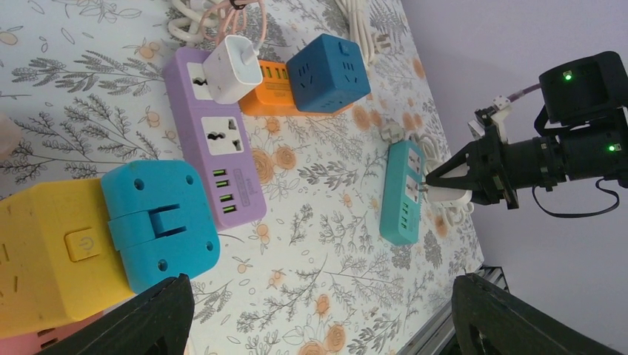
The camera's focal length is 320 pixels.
Question: Which side of centre would the purple power strip appear on in a copy of this photo wrongly mirrored left-to-right twice, right or left?
[1] right
[2] left
Answer: 2

Question: Which side of the purple power strip do I nudge, right or left, so it ends up farther from the middle of the image?
[1] left
[2] right
Answer: 2

